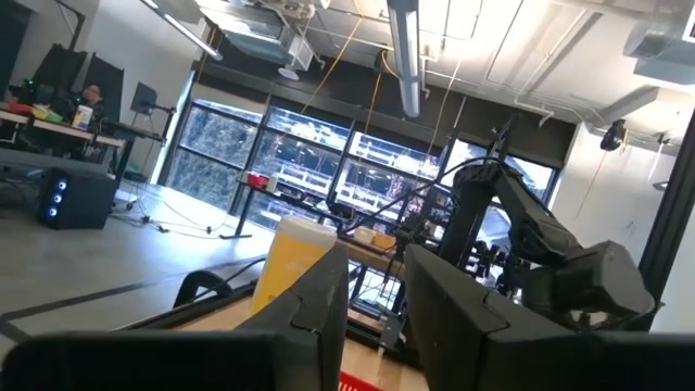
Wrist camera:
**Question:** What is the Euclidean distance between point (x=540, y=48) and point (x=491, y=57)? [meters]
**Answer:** about 0.472 meters

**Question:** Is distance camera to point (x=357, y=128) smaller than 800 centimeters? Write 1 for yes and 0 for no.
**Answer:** 1

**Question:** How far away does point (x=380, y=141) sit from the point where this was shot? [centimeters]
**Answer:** about 467.7 centimeters

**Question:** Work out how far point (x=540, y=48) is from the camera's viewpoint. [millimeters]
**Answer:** about 3239 millimeters

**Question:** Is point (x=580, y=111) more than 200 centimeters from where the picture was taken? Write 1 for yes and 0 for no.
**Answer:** 1

